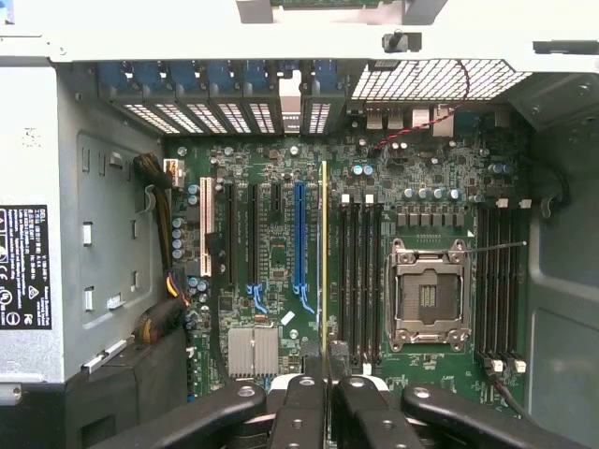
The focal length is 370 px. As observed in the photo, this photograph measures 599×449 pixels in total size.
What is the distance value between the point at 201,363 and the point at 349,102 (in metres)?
0.262

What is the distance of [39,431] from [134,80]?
7.75 inches

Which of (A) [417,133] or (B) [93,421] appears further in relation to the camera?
(A) [417,133]

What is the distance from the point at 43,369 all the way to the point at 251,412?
0.515 feet

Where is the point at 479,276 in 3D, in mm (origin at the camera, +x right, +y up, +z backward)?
(162, -42, -329)

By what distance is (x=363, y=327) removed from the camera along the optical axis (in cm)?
33.2

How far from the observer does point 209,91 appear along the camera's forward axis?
0.220m

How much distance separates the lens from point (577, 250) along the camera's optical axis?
0.281 meters

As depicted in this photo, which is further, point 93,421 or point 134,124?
point 134,124

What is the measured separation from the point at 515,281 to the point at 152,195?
32.1cm

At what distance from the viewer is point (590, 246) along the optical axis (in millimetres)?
269

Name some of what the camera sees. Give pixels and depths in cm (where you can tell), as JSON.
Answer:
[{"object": "motherboard", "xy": [272, 253], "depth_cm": 33.2}, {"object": "ram", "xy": [323, 262]}]

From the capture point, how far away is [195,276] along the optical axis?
0.331 meters

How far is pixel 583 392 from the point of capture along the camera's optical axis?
0.271m

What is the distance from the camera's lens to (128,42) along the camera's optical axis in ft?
0.582

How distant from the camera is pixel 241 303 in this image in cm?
33.4

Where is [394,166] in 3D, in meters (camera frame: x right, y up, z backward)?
(0.085, 0.056, -0.327)
